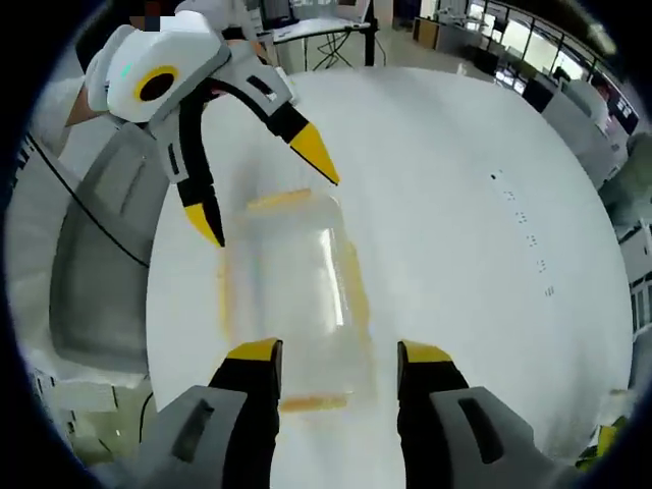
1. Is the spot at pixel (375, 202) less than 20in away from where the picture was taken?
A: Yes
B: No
A
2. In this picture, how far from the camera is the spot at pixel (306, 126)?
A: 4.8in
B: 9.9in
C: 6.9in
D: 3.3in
A
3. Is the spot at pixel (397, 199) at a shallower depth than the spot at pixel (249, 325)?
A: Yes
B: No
B
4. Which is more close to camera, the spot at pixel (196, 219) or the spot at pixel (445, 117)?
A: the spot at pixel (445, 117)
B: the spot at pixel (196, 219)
B
